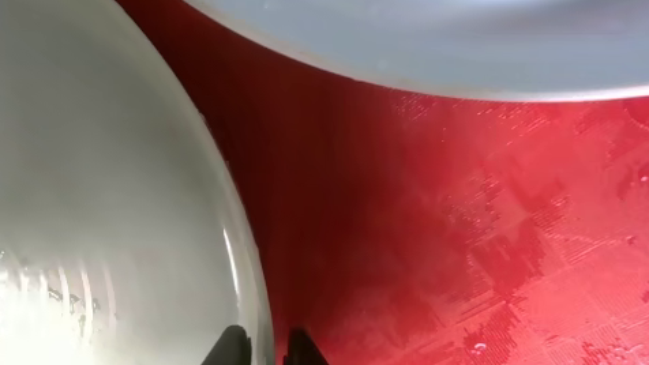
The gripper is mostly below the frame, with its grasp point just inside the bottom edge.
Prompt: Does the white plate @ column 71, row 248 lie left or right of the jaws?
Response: Left

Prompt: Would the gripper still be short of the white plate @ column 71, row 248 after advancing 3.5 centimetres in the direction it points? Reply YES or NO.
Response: NO

